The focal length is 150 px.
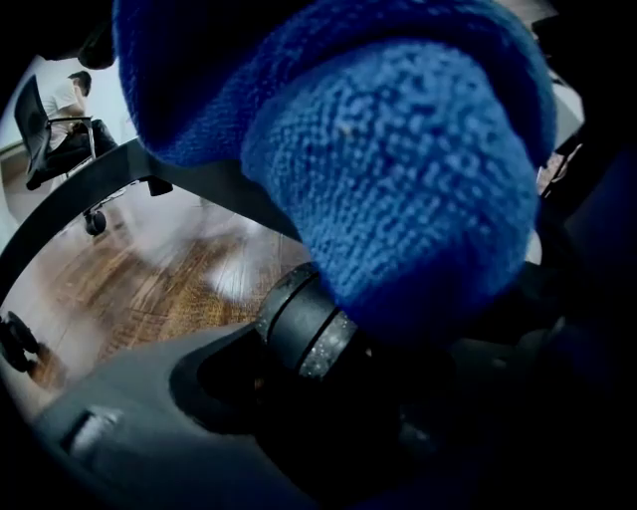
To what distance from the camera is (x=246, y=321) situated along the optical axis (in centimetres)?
10.7

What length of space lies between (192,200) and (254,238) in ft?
1.086

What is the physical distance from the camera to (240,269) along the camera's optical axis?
0.156m

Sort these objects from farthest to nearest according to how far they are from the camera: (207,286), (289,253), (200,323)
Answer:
(289,253) → (207,286) → (200,323)

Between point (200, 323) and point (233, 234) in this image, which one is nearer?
point (200, 323)

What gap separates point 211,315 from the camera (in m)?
0.105

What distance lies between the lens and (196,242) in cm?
18.9

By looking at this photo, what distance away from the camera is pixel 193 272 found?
14.0 cm

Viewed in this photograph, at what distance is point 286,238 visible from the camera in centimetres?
22.3

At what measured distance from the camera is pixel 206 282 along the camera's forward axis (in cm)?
13.2

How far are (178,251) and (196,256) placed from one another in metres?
0.038

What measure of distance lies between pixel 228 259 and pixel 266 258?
0.047m

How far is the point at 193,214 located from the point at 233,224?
134 millimetres

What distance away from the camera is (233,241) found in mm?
201

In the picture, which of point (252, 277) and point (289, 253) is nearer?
point (252, 277)

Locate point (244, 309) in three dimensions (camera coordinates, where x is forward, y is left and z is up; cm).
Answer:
(11.6, 6.4, -5.1)

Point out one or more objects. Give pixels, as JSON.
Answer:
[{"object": "floor", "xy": [150, 290]}, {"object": "blue cloth", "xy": [398, 170]}]

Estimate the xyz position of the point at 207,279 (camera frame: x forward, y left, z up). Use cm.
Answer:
(13.6, 11.7, -3.1)
